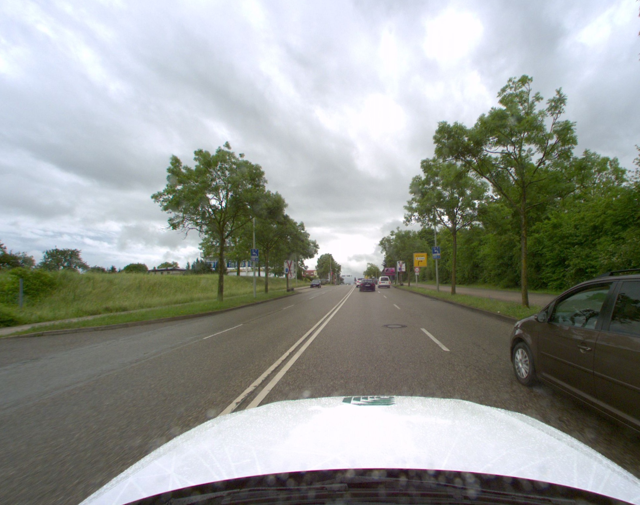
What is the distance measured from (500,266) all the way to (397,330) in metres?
26.4

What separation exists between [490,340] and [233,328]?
806cm

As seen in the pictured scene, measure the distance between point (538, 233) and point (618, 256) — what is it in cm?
710

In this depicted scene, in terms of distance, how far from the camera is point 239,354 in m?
6.91

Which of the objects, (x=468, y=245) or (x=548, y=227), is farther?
(x=468, y=245)

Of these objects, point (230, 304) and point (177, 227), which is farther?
point (177, 227)

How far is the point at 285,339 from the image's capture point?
8153 mm

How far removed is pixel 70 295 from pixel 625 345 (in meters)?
25.4

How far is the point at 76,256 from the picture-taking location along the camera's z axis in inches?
3283

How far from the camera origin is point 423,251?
37.7 metres

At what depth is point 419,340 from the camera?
7.24 metres

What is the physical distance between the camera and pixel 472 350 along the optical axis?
19.9 feet

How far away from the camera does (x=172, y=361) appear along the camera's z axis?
6668 millimetres

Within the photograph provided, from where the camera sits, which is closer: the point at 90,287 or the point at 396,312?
the point at 396,312

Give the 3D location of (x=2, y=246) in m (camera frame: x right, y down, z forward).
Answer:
(-43.95, -0.47, 51.77)

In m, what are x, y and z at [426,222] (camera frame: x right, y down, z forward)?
(6.95, -1.86, 19.70)

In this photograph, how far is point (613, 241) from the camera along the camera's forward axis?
1467 centimetres

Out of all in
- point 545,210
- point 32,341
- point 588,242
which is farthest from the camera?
point 545,210

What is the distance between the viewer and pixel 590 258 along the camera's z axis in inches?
632

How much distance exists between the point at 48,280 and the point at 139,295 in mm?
4747

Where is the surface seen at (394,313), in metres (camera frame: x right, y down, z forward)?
(3.16, 2.53, 12.69)

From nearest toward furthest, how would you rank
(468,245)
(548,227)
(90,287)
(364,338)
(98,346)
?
(364,338)
(98,346)
(548,227)
(90,287)
(468,245)

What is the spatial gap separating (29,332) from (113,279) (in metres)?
16.2
